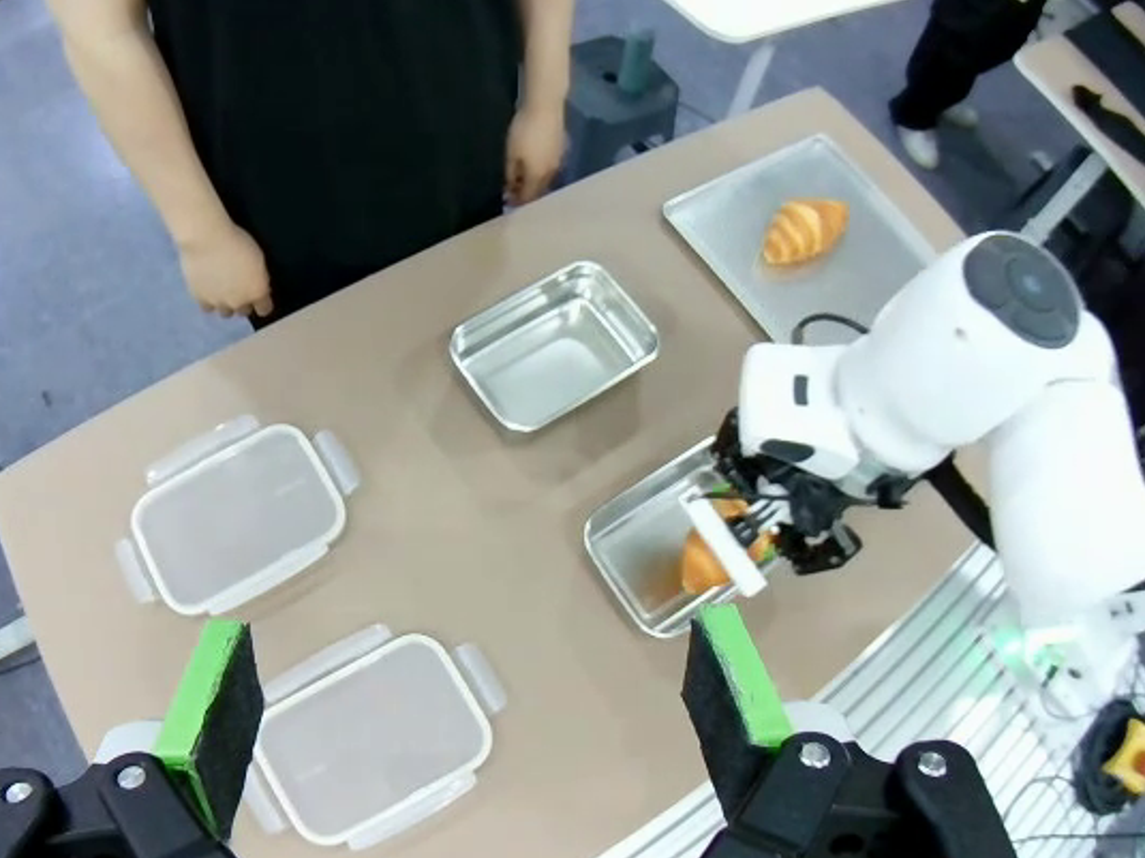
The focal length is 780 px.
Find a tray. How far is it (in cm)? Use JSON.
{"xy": [570, 336], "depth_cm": 79.2}
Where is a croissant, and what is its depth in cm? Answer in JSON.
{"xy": [803, 234], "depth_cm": 81.6}
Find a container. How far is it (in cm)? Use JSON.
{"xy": [242, 508], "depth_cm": 69.3}
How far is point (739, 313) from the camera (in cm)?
81.7
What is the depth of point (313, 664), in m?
0.642
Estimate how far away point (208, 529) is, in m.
0.683
